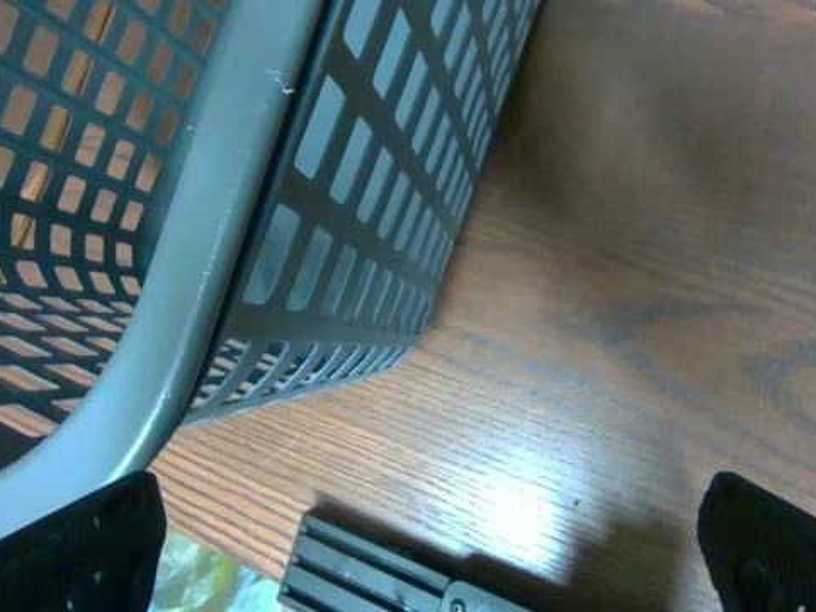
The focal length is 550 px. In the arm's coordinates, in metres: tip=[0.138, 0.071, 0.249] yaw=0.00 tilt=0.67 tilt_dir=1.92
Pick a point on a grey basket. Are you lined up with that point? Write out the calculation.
Grey basket: at (211, 152)
Where the gripper would land, going straight down: (537, 432)
Gap right in the picture: about -0.039 m
Gap up in the picture: about 0.063 m
Picture right, in the arm's axes = (cos(yaw), sin(yaw)) = (cos(0.00), sin(0.00)) = (1.000, 0.000)
Picture up, in the arm's axes = (-sin(yaw), cos(yaw)) = (0.000, 1.000)
Move = gap right * picture right + gap up * picture up = -0.039 * (1.000, 0.000) + 0.063 * (0.000, 1.000) = (-0.039, 0.063) m
New position = tip + move = (0.138, 0.071) + (-0.039, 0.063) = (0.099, 0.134) m
Length of the move = sqrt((-0.039)^2 + 0.063^2) = 0.074 m
Lined up (within 0.02 m)? 0.074 >= 0.02, so no
